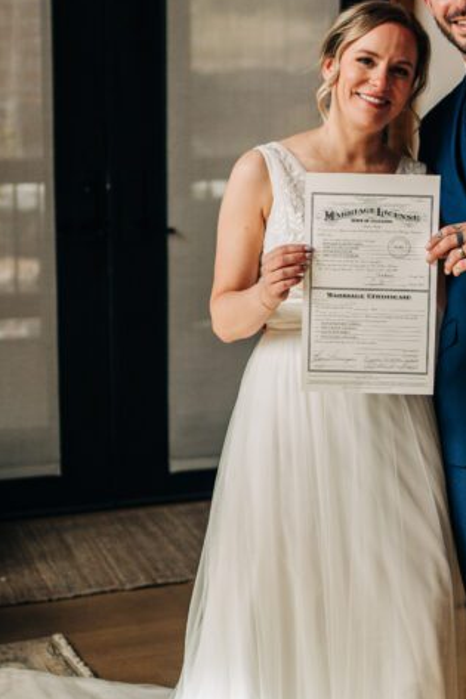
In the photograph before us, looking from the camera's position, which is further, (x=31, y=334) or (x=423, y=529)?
(x=31, y=334)

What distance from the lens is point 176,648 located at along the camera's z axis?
3736 mm

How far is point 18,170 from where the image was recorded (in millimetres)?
4641

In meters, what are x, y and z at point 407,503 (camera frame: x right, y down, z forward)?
(0.32, 0.28, 2.53)

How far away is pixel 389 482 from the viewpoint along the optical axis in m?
2.53

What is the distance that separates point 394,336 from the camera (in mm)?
2348

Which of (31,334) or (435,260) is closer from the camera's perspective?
(435,260)

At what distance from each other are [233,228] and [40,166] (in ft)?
7.35

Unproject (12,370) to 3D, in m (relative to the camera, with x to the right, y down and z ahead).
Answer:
(-0.75, 0.07, 4.76)

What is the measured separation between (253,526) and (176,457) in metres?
2.43

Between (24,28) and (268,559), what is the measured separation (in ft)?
8.46

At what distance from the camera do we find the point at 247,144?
484 cm

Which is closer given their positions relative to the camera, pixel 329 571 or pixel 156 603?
pixel 329 571

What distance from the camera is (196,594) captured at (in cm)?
275

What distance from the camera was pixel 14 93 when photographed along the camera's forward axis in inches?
181

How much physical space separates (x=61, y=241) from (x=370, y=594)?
248 cm

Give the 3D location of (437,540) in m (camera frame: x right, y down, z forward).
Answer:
(0.38, 0.35, 2.55)

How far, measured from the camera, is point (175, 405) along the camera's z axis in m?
4.96

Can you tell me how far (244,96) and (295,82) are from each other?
20cm

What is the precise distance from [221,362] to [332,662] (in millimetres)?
2478

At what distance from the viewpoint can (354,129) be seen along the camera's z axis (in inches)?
97.8
